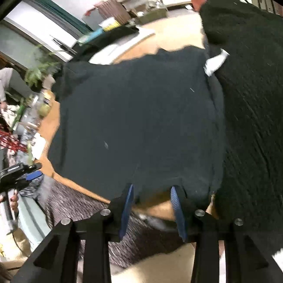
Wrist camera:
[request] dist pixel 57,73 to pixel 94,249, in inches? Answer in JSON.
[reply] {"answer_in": 26.7}
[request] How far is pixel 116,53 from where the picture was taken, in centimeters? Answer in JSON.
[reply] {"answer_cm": 41.4}
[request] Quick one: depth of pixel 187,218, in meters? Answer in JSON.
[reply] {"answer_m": 0.070}
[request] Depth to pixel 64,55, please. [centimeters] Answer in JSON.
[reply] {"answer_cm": 198.4}
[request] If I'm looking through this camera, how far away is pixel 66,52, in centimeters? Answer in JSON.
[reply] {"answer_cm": 198.6}
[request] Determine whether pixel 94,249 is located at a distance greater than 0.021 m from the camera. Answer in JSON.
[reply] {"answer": true}
